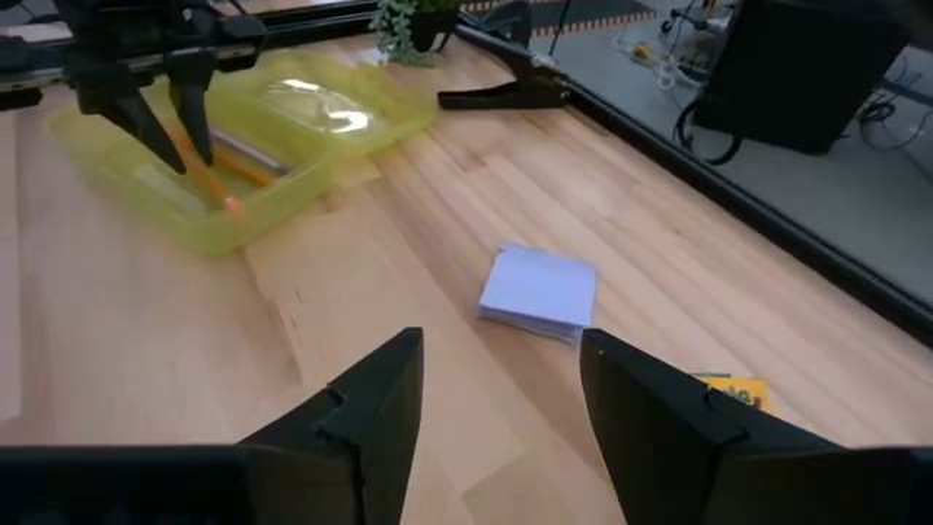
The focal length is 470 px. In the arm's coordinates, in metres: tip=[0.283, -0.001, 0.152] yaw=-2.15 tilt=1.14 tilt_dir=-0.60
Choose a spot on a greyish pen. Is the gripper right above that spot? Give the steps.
Greyish pen: at (254, 153)
Spot straight below the gripper: below the picture
Offset right in the picture ≈ -0.191 m
Offset up in the picture ≈ 0.304 m
Picture right, in the arm's axes = (cos(yaw), sin(yaw)) = (cos(-2.15), sin(-2.15)) = (-0.547, -0.837)
Picture up, in the arm's axes = (-sin(yaw), cos(yaw)) = (0.837, -0.547)
Move = offset right × picture right + offset up × picture up = -0.191 × (-0.547, -0.837) + 0.304 × (0.837, -0.547) = (0.359, -0.006) m
New position = tip + move = (0.283, -0.001) + (0.359, -0.006) = (0.642, -0.007) m
Length of the move = √(0.359² + (-0.006)²) = 0.359 m
Lined up (within 0.02 m)? 0.359 ≥ 0.02, so no
